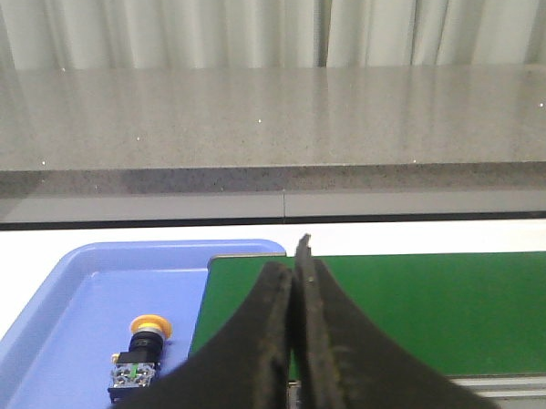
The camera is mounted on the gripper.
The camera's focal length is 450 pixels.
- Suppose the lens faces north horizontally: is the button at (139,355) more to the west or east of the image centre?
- west
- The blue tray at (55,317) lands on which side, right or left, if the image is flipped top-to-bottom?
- left
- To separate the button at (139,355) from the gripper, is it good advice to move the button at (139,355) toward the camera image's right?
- no
